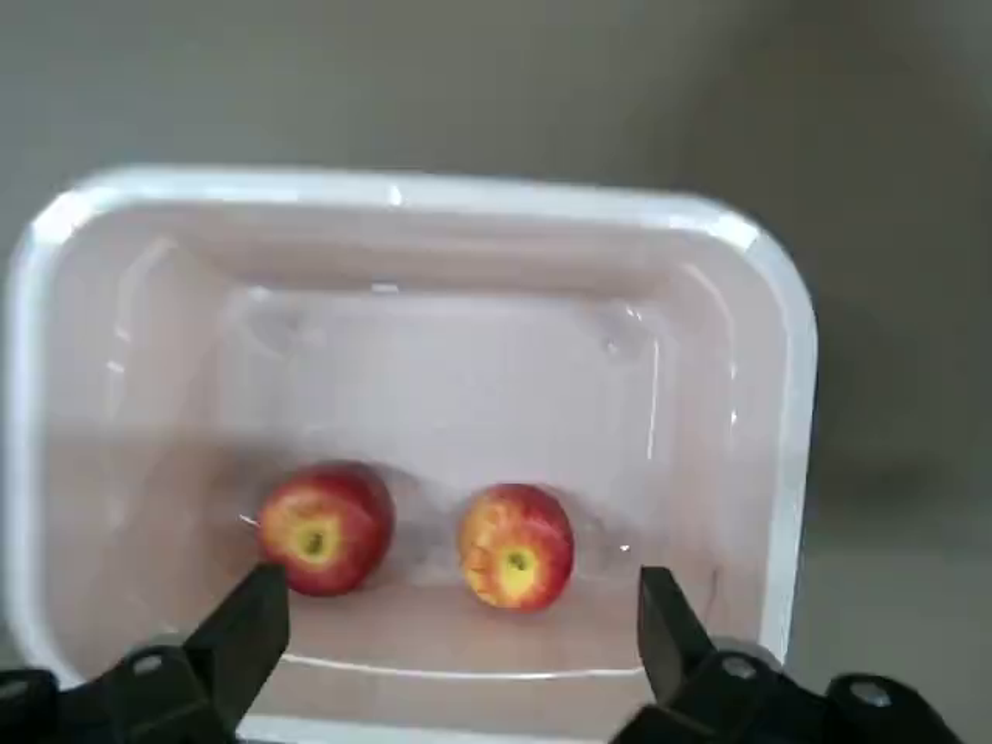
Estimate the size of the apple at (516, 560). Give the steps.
Physical size ≈ 6.9 cm
Endpoints: (516, 484), (516, 609)
Apparent size = 609 − 484 = 125 px
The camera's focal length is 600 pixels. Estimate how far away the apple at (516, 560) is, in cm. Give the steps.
Distance = focal length × physical size ÷ apparent size = 600 × 6.9 ÷ 125 = 33.1 cm
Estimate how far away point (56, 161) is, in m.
0.386
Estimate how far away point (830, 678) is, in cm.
38.8
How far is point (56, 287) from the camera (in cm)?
24.5
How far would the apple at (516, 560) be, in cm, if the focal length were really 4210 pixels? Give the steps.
Distance = focal length × physical size ÷ apparent size = 4210 × 6.9 ÷ 125 = 232.4 cm
